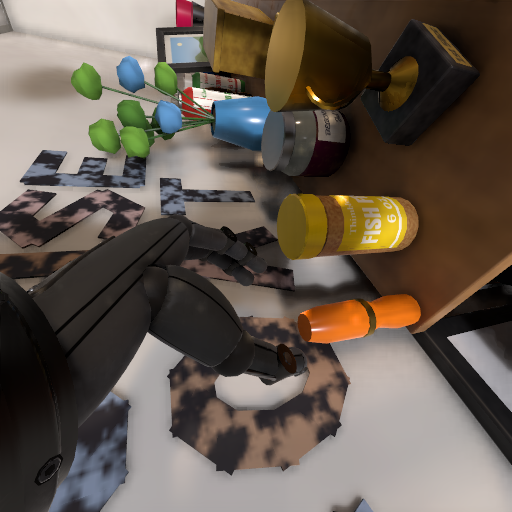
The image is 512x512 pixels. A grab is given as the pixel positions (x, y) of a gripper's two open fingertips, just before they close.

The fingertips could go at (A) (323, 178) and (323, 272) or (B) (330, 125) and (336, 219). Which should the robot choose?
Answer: A

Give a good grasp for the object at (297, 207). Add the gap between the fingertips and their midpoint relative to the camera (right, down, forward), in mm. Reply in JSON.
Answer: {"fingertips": [[322, 180], [322, 270]], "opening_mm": 76, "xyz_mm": [57, -25, 206]}

